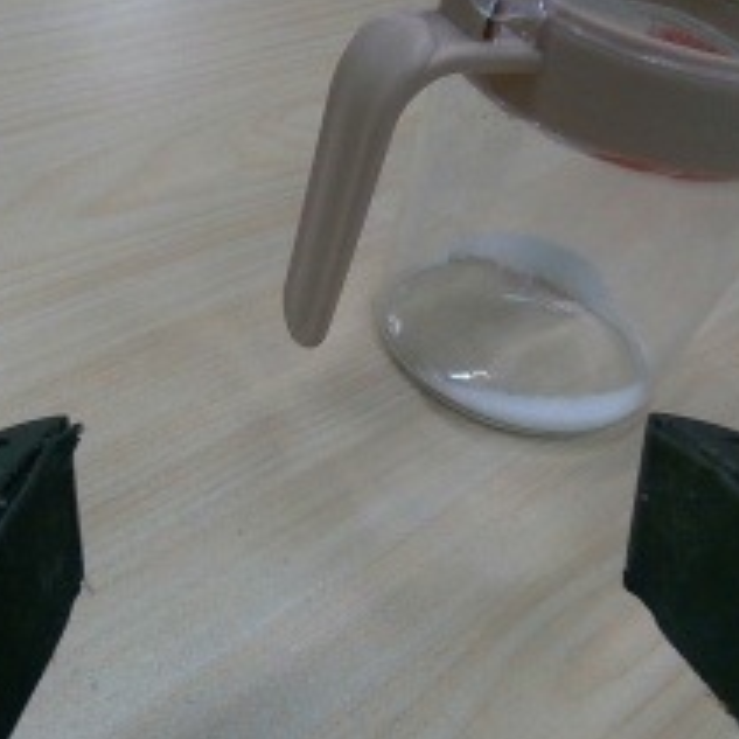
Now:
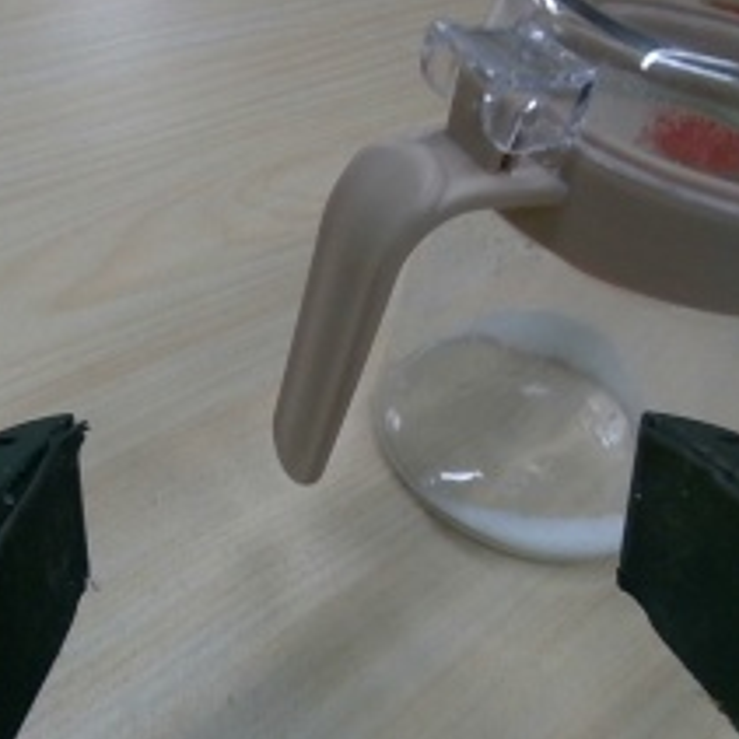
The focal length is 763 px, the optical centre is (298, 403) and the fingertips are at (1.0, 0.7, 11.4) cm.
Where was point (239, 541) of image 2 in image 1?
[251, 407]
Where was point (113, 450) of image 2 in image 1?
[135, 331]
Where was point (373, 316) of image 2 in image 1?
[371, 169]
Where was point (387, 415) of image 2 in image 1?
[388, 318]
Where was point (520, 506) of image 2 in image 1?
[507, 386]
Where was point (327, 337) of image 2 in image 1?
[334, 203]
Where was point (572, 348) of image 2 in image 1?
[558, 271]
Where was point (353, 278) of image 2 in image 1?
[355, 136]
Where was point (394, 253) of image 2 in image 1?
[389, 108]
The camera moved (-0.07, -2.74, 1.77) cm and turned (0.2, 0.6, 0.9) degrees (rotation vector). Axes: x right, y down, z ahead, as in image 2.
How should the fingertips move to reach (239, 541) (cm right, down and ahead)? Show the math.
In image 1: (251, 407)
Lens distortion: small
With the camera's turn undone = (251, 407) rotated by (-0.2, -0.6, -0.9) degrees = (243, 410)
Disparity in y = 410 - 541 = -131 px
Pixels from centre = 410 - 403 = 7 px
Depth = (focal length × move down - pixels from centre × move ahead) / disparity = (763 × (-2.74) - 7 × 1.77) / (-131) = (-2090.62 - 12.39) / (-131) = -2103.01 / (-131) = 16.1 cm
Right of the camera = (x - centre x) × depth / focal length = (239 - 298) × 16.1 / 763 = -1.2 cm
Down from the camera = (y - centre y) × depth / focal length = (541 - 403) × 16.1 / 763 = 2.9 cm
Offset = (right, down, depth) - fingertips = (-1.2, 2.9, 16.1) - (1.0, 0.7, 11.4) = (-2.2, 2.2, 4.7) cm
Would closing now pinch that exact spot? no
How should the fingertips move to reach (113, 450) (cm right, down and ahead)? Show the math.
In image 1: (135, 331)
Lens distortion: small
With the camera's turn undone = (135, 331) rotated by (-0.2, -0.6, -0.9) degrees = (126, 336)
Disparity in y = 336 - 450 = -114 px
Pixels from centre = 336 - 403 = -67 px
Depth = (focal length × move down - pixels from centre × move ahead) / disparity = (763 × (-2.74) - (-67) × 1.77) / (-114) = (-2090.62 - (-118.59)) / (-114) = -1972.03 / (-114) = 17.3 cm
Right of the camera = (x - centre x) × depth / focal length = (113 - 298) × 17.3 / 763 = -4.2 cm
Down from the camera = (y - centre y) × depth / focal length = (450 - 403) × 17.3 / 763 = 1.1 cm
Offset = (right, down, depth) - fingertips = (-4.2, 1.1, 17.3) - (1.0, 0.7, 11.4) = (-5.2, 0.4, 5.9) cm
Would closing now pinch that exact spot? no
